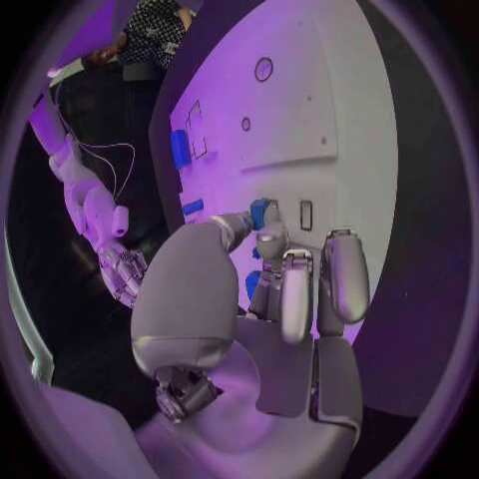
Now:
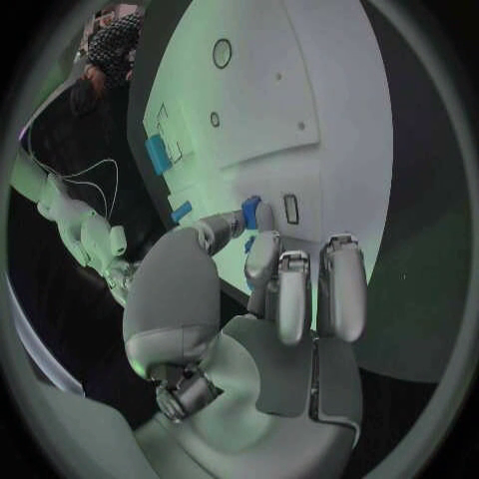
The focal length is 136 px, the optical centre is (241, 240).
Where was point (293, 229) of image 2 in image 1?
[305, 235]
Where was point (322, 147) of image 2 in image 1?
[339, 162]
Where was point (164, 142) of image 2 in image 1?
[188, 137]
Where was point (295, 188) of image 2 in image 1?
[312, 196]
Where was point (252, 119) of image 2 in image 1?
[281, 129]
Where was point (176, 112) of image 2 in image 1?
[208, 110]
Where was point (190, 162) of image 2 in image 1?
[211, 160]
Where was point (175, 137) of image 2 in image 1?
[203, 132]
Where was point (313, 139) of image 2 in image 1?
[332, 153]
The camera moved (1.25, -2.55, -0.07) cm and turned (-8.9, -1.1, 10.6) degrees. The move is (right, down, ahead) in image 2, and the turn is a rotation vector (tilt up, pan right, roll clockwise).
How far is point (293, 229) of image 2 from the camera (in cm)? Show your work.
Same point in image 1: (305, 235)
Lens distortion: too large to triangulate
Estimated depth ≈ 12.0 cm
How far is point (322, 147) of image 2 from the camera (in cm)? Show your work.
Same point in image 1: (339, 162)
Lens distortion: too large to triangulate
Estimated depth ≈ 7.5 cm
